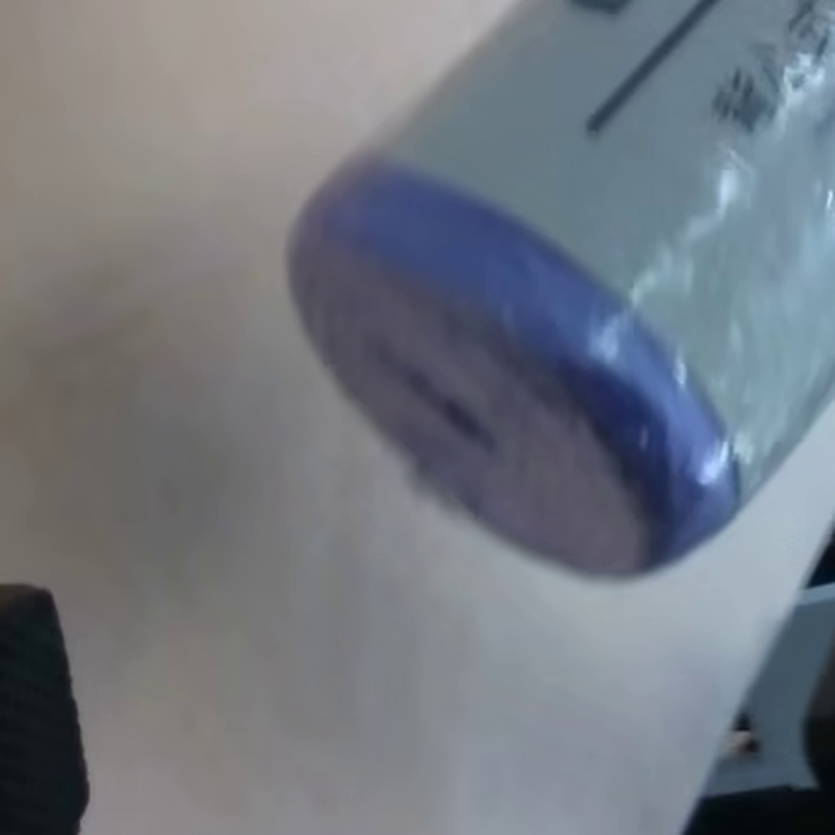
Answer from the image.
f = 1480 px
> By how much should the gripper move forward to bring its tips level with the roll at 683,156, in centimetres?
Looks like 7 cm.
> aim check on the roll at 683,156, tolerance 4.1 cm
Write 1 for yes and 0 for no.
1
